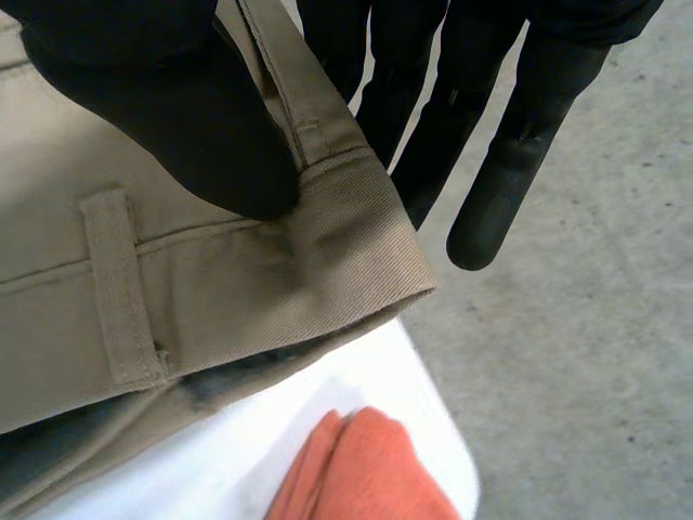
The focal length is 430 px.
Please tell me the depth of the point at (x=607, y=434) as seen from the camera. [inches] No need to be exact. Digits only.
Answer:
22
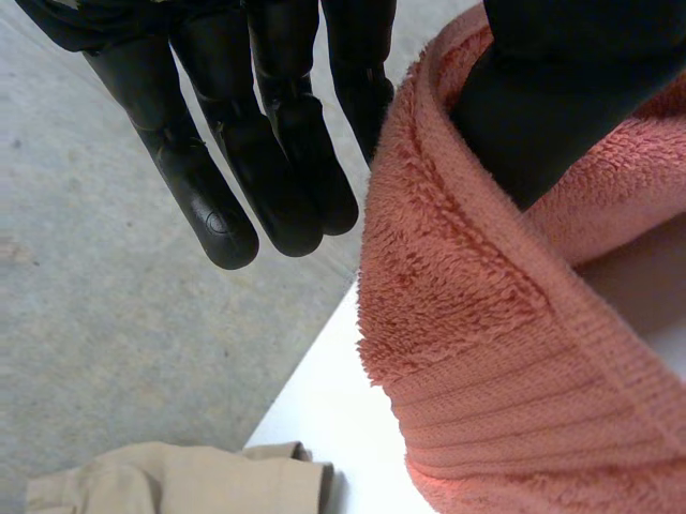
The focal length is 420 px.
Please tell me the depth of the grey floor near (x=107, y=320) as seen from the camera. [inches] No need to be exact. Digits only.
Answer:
22
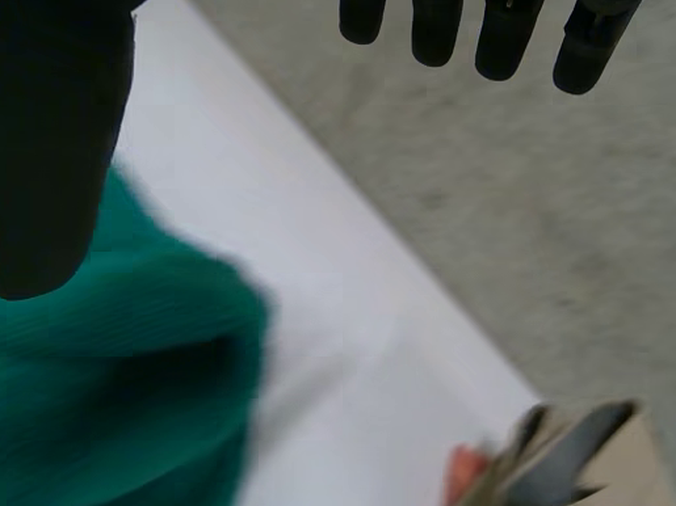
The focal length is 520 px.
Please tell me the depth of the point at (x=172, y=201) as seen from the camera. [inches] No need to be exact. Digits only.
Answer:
16
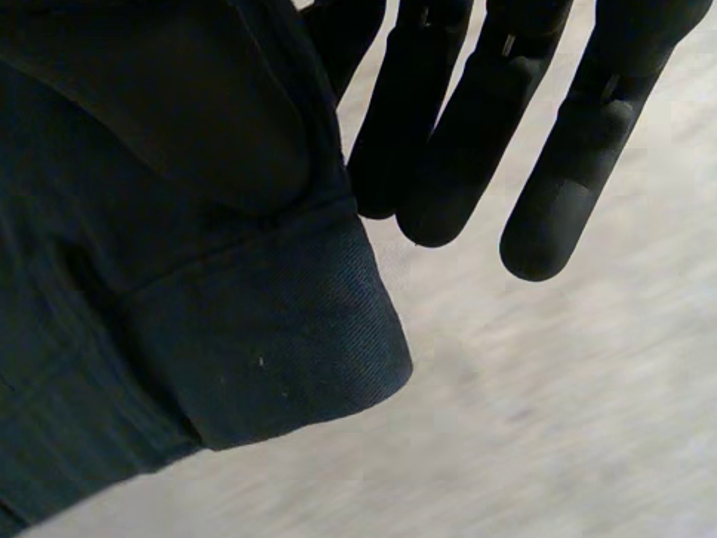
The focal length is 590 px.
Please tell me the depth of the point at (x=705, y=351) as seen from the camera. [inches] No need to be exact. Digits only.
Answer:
24
